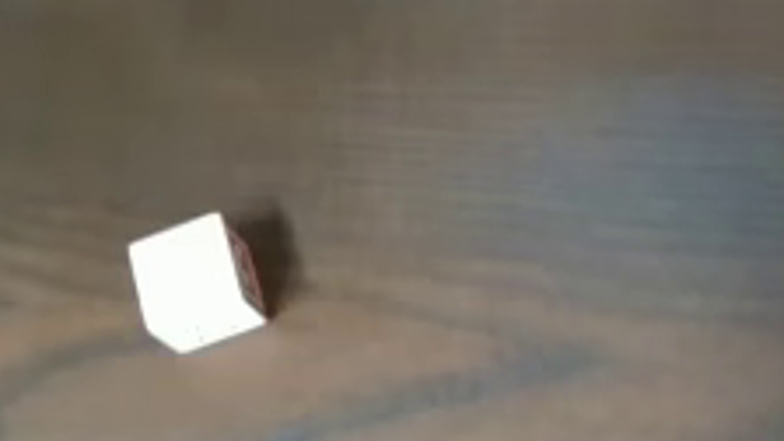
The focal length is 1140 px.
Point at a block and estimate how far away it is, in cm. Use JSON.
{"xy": [190, 260], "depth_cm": 34.2}
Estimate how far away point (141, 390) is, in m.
0.36
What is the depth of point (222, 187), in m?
0.38
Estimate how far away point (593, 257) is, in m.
0.34
